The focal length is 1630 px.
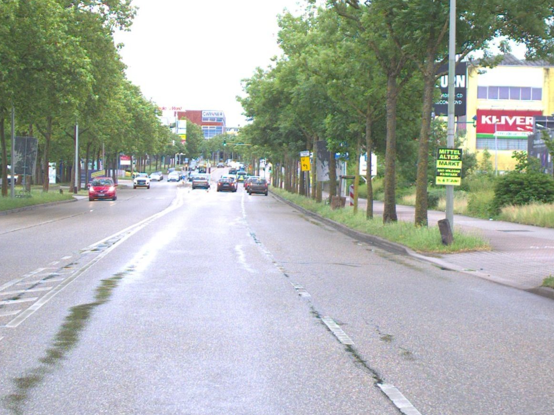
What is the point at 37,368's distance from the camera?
12.9 metres

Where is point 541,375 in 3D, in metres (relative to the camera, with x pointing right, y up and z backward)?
(2.13, -1.35, -13.22)

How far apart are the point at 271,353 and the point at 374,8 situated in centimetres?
3516

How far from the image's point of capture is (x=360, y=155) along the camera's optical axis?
2731 inches

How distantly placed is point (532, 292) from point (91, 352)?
10.3m

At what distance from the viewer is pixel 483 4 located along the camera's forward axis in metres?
41.0

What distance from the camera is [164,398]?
1120cm

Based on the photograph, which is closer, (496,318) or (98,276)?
(496,318)

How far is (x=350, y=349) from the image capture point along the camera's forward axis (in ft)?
49.3

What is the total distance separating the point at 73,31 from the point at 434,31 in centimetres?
2488

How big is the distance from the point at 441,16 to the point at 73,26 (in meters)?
28.7

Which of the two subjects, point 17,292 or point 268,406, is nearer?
point 268,406

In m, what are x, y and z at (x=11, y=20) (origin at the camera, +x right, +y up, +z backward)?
(-9.89, 6.92, -60.33)

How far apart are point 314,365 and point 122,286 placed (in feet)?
29.9

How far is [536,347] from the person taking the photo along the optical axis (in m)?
15.5

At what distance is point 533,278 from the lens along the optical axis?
2692 cm

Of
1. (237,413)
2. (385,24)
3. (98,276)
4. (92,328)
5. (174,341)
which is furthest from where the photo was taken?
(385,24)

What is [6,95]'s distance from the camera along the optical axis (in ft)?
232

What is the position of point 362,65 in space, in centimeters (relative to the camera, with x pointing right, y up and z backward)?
(271, 453, -5220)

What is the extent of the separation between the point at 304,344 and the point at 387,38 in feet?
97.5

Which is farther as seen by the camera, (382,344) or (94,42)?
(94,42)

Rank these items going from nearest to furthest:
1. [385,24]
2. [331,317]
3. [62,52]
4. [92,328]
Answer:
[92,328] → [331,317] → [385,24] → [62,52]

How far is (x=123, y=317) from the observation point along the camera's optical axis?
1742cm
